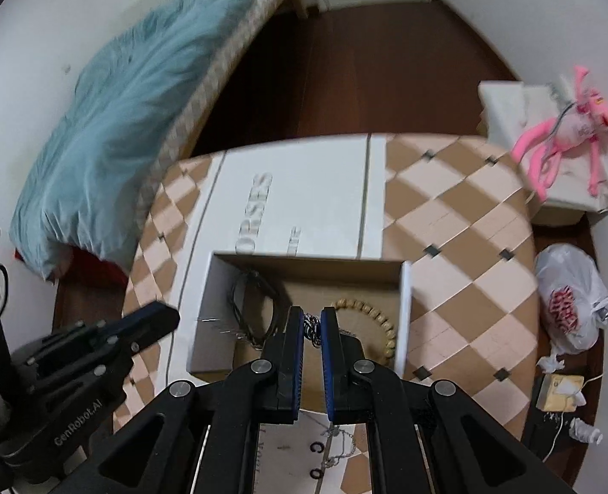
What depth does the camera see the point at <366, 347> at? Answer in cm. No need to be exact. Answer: Roughly 23 centimetres.
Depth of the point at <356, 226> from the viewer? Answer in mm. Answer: About 278 millimetres from the camera.
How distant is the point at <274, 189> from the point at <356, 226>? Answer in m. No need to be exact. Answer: Somewhere around 0.12 metres.
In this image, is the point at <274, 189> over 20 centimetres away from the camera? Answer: Yes.
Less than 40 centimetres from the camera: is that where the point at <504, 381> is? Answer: Yes.
